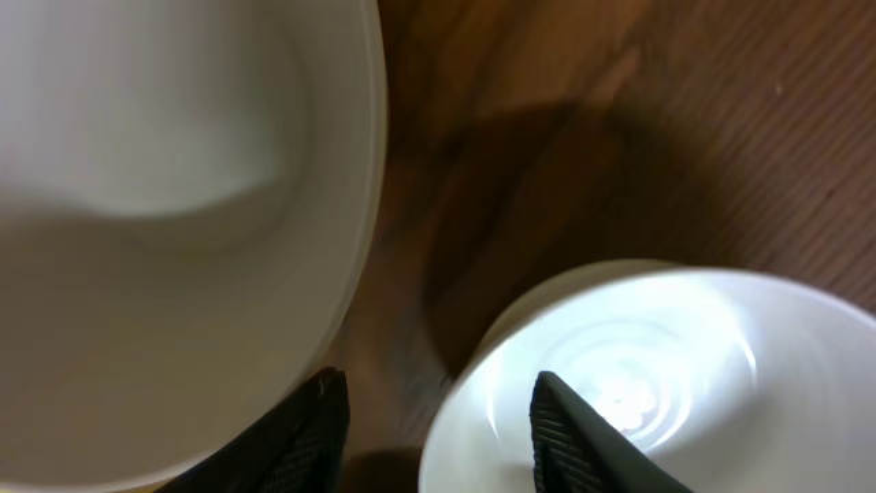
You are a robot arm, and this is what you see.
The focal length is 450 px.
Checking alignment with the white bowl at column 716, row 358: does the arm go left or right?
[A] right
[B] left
[A] right
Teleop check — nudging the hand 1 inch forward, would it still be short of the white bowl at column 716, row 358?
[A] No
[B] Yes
[B] Yes
